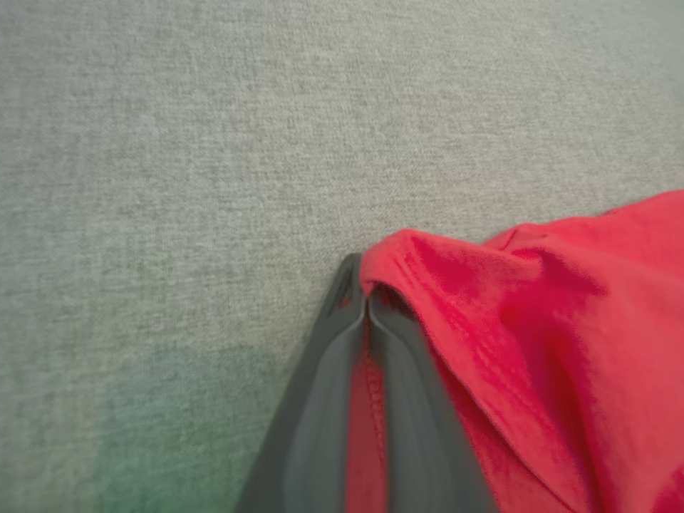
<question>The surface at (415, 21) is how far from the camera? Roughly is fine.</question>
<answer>Looks like 14 cm.</answer>
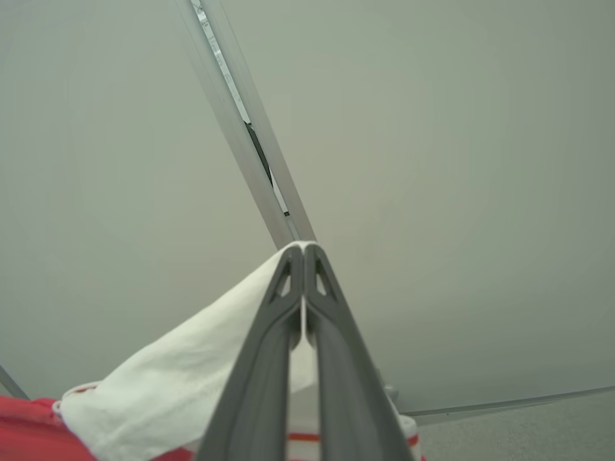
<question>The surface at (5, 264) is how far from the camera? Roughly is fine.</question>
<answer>Looks like 63 cm.</answer>
